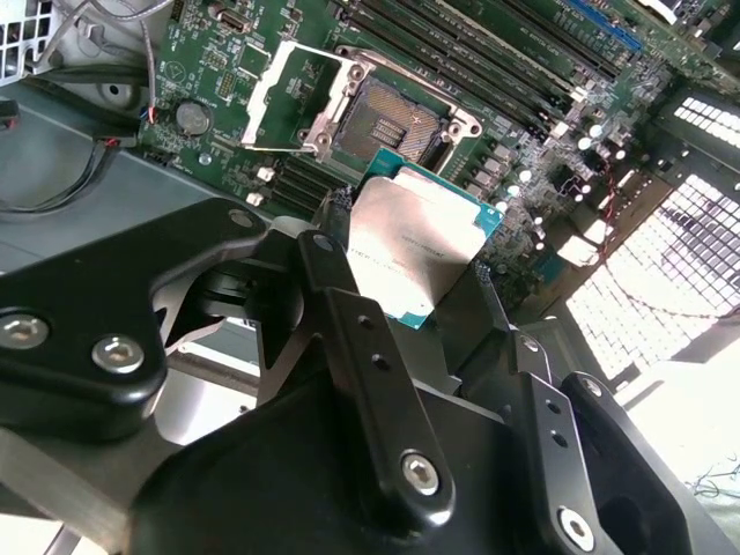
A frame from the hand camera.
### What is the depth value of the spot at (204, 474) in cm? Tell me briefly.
Looks like 5.7 centimetres.

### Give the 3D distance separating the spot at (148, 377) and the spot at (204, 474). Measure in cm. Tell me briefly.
About 1.5 centimetres.

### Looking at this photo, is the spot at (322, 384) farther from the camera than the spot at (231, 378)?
no

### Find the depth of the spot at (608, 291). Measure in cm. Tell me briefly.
Approximately 29.3 centimetres.

